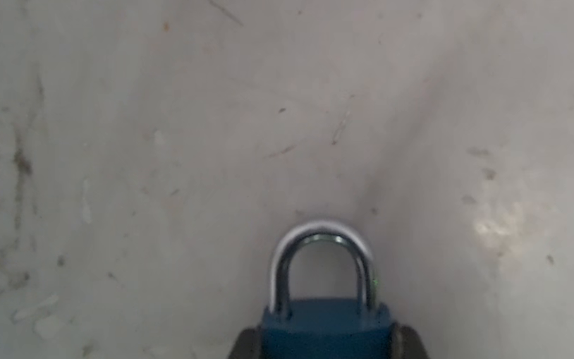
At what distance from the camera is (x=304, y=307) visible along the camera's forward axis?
0.101 meters

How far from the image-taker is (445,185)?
0.306 ft

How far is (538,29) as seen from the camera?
8.2cm

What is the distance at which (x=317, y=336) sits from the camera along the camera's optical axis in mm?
91

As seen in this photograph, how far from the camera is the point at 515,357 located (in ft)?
0.331

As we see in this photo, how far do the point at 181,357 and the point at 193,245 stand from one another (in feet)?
0.077

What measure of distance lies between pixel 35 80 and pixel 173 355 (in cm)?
6.1

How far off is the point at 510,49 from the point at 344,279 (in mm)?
54

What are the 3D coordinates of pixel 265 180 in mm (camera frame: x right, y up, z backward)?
(-4, 0, -98)

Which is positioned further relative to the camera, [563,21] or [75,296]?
[75,296]

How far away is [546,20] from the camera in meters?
0.082

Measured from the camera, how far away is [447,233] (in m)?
0.096

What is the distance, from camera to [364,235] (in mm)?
98

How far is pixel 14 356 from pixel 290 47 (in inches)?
3.43

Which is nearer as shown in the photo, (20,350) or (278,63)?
(278,63)

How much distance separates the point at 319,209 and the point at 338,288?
0.016 meters

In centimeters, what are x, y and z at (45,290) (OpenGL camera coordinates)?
(-5.0, -2.1, -11.2)

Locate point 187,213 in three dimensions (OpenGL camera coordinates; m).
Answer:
(-0.020, -0.006, -0.102)

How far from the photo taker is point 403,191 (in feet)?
0.311

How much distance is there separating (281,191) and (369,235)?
0.77 inches

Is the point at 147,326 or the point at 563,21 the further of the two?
the point at 147,326
